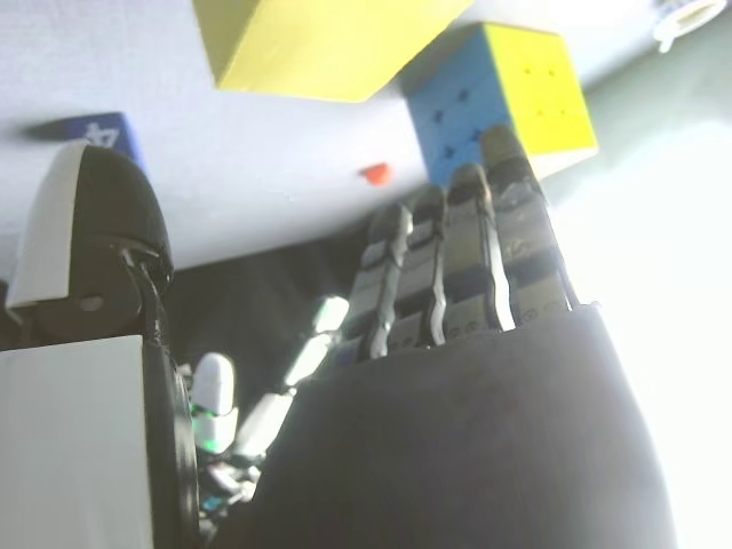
Give me the range from the camera to pixel (488, 56). Answer in a sentence.
I'd estimate 9 inches.
Give me the depth of pixel (104, 124). Tell me briefly.
7 inches from the camera.
Estimate the distance that separates pixel (104, 124) and pixel (488, 56). Tell me briefly.
Estimated: 8 inches.
